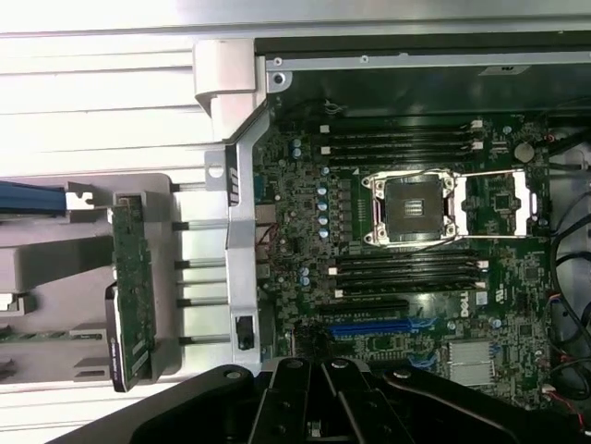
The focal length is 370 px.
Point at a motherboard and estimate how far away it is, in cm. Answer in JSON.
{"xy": [403, 230], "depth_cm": 35.9}
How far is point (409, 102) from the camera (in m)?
0.319
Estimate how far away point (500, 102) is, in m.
0.326
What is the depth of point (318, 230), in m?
0.358
